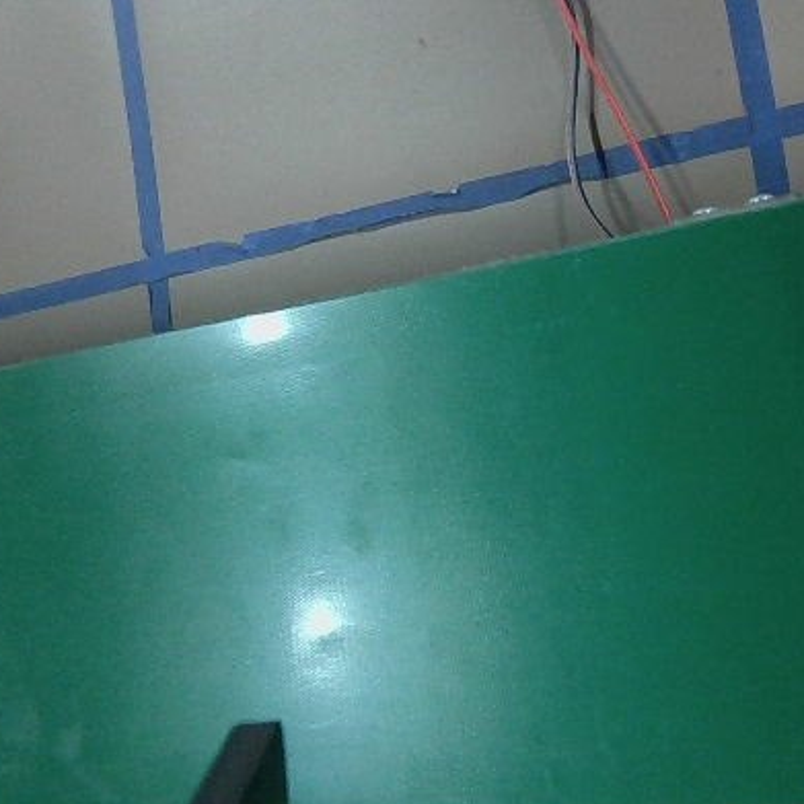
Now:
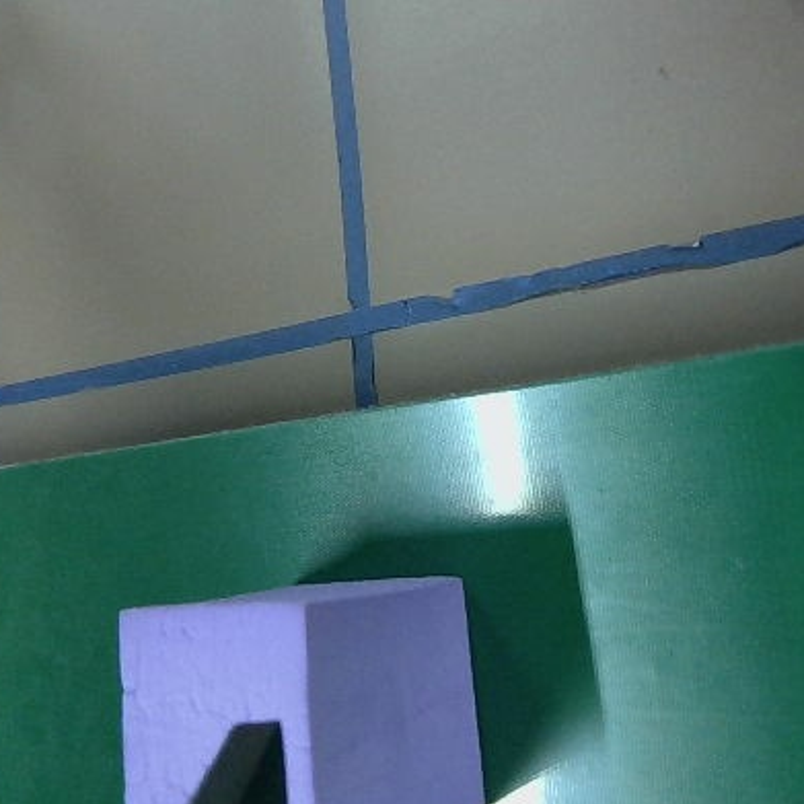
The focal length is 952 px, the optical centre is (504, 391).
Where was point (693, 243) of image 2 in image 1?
[452, 190]
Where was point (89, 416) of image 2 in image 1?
out of view
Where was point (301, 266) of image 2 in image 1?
[96, 217]
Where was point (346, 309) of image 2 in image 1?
[141, 257]
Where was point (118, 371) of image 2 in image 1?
out of view
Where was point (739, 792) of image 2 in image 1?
[486, 620]
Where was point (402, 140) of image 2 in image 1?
[190, 99]
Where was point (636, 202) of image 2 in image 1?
[403, 155]
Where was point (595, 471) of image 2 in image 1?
[365, 373]
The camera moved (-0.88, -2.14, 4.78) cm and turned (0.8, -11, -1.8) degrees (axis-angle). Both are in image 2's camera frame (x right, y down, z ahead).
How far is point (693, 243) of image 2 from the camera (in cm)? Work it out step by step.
Same point in image 1: (452, 190)
Lens distortion: small
Corrected for the turn = (452, 190) rotated by (-0.8, 11, 1.8) degrees = (642, 204)
Shift in x = 642 - 693 = -51 px
Pixels from centre = 642 - 504 = 138 px
Depth = (focal length * move right - pixels from centre * move ahead) / shift = (952 * (-0.88) - 138 * 4.78) / (-51) = (-837.76 - 659.64) / (-51) = -1497.4 / (-51) = 29.4 cm
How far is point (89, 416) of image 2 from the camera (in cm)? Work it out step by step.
Same point in image 1: out of view, so can't triangulate
Depth by eye ~ 43.4 cm
